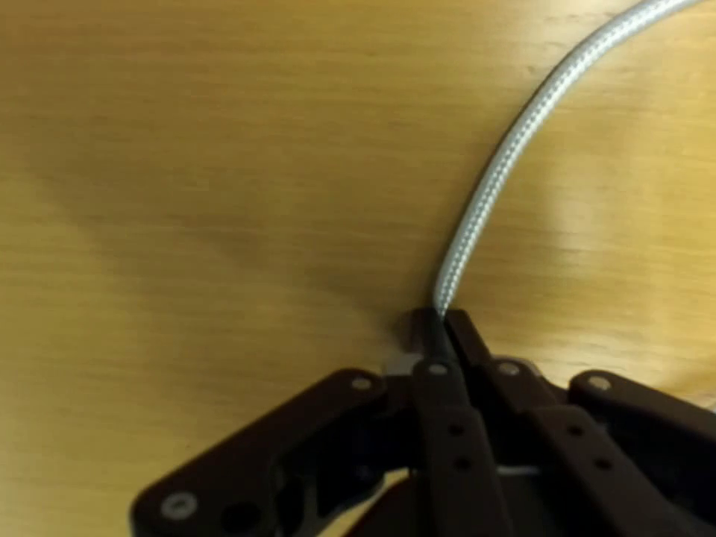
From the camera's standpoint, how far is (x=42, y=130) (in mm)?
175

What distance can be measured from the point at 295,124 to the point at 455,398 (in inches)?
3.73

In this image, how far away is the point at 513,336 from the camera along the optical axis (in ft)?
0.567

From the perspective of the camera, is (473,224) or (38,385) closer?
(473,224)

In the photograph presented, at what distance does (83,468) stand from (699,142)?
0.234 metres

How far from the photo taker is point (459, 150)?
16.0 centimetres

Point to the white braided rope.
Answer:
[496, 171]

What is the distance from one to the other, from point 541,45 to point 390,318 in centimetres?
9.0

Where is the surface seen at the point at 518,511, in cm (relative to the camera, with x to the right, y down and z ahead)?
(2.5, 3.8, 8.7)

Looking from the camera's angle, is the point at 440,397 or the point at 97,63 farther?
the point at 97,63

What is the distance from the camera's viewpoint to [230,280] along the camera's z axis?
180mm

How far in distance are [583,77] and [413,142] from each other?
49 mm

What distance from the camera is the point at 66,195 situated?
0.589ft

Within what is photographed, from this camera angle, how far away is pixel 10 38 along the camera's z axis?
0.168 metres

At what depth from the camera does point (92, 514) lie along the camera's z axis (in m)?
0.213

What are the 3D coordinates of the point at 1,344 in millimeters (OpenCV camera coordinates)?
(-131, 28, 198)

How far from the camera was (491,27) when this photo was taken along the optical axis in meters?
0.151

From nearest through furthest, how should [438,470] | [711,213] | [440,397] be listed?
[438,470] → [440,397] → [711,213]
